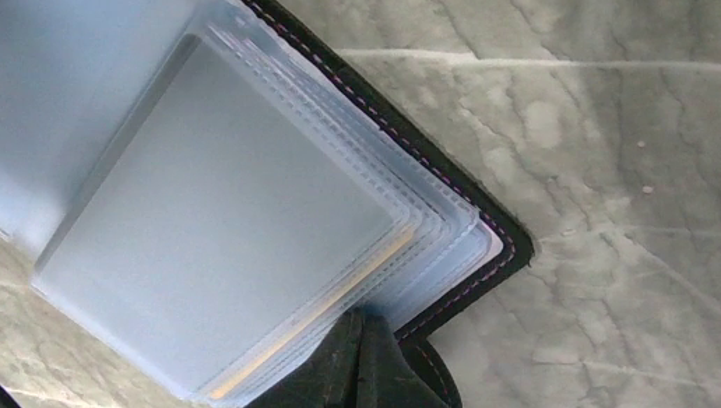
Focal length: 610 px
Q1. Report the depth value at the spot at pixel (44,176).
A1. 15.2cm

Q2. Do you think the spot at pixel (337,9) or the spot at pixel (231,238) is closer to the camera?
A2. the spot at pixel (337,9)

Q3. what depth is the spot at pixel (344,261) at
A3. 14.0cm

